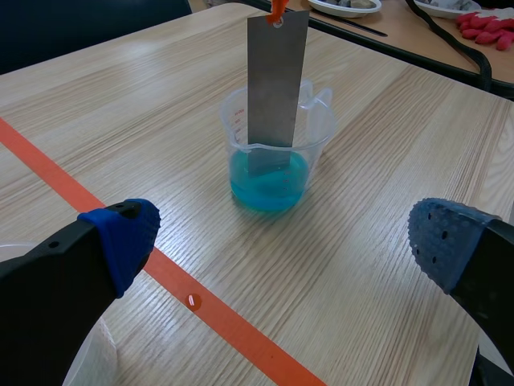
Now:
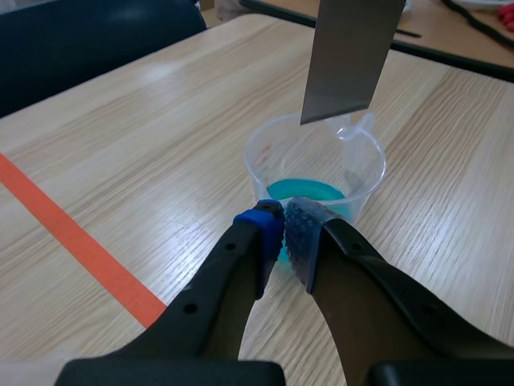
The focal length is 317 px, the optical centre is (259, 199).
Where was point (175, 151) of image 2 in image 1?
[158, 118]
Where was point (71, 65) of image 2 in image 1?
[58, 35]
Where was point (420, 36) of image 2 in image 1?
[386, 35]
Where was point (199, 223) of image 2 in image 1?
[178, 177]
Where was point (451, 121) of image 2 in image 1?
[404, 108]
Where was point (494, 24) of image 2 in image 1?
[452, 30]
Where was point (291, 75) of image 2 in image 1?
hidden
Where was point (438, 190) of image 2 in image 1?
[385, 162]
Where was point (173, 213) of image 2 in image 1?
[154, 168]
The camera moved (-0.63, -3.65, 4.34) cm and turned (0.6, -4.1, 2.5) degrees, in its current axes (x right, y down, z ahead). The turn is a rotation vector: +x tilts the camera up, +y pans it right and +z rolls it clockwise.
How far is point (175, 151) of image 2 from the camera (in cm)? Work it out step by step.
In image 1: (158, 118)
Lens distortion: small
With the camera's turn undone = (158, 118) rotated by (-0.6, 4.1, -2.5) degrees = (179, 127)
Shift in y = 127 - 151 = -24 px
Pixels from centre = 127 - 199 = -72 px
Depth = (focal length * move down - pixels from centre * move ahead) / shift = (317 * (-3.65) - (-72) * 4.34) / (-24) = (-1157.05 - (-312.48)) / (-24) = -844.57 / (-24) = 35.2 cm
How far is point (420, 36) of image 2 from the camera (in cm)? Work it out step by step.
In image 1: (386, 35)
Lens distortion: small
With the camera's turn undone = (386, 35) rotated by (-0.6, 4.1, -2.5) degrees = (405, 28)
Shift in x = 405 - 420 = -15 px
Pixels from centre = 405 - 259 = 146 px
Depth = (focal length * move right - pixels from centre * move ahead) / shift = (317 * (-0.63) - 146 * 4.34) / (-15) = (-199.71 - 633.64) / (-15) = -833.35 / (-15) = 55.6 cm
